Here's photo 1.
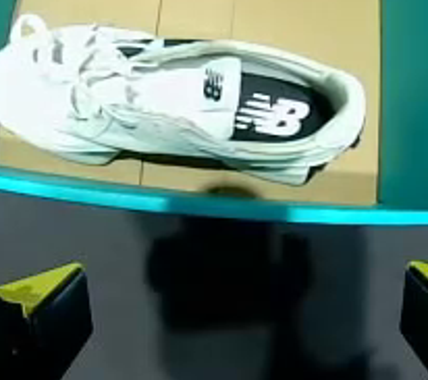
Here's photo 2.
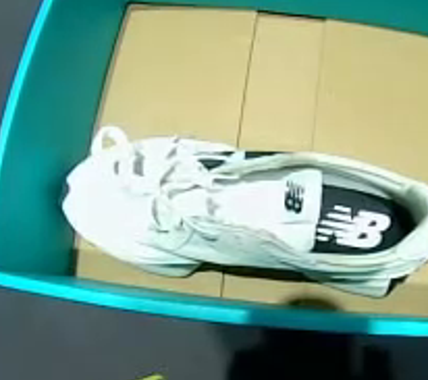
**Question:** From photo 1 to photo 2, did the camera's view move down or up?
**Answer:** Up.

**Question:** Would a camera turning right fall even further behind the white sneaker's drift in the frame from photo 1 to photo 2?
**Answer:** No.

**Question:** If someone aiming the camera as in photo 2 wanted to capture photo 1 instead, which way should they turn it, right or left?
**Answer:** Right.

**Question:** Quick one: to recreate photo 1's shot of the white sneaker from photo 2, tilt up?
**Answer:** No.

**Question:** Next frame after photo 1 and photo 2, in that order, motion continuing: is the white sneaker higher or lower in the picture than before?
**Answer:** Lower.

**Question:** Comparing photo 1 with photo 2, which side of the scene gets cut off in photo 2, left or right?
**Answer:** Right.

